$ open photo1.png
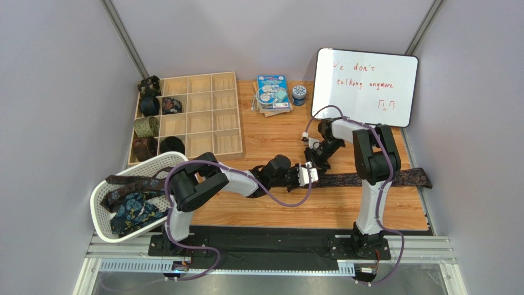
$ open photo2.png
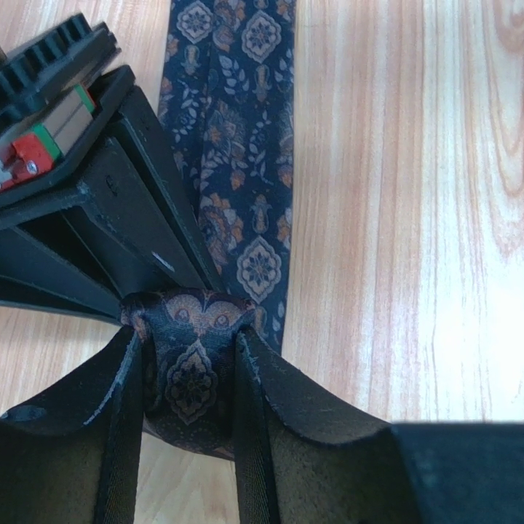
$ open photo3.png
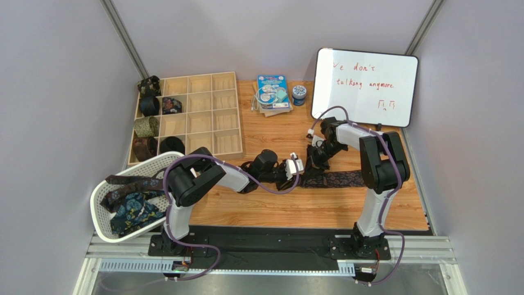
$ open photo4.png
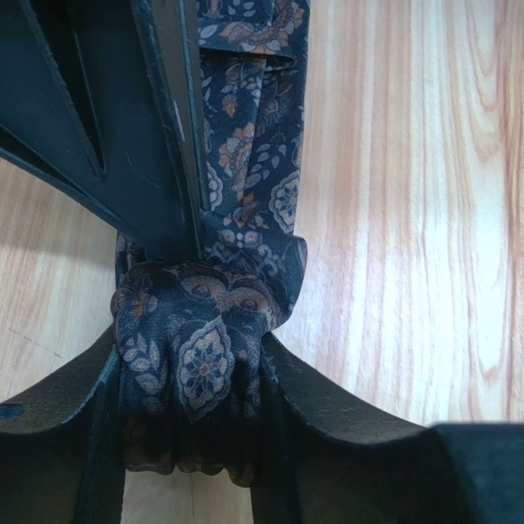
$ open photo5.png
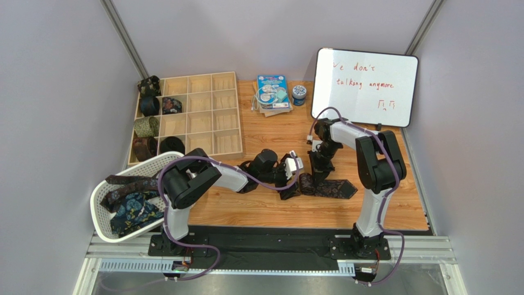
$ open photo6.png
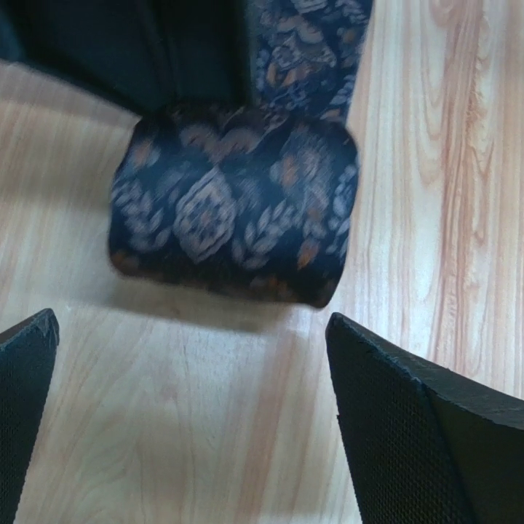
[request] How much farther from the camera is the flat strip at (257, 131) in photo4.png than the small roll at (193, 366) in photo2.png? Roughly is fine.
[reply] 0.02 meters
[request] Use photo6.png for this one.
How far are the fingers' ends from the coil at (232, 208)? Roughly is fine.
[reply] 0.05 meters
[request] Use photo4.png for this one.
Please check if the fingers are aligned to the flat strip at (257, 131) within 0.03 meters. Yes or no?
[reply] no
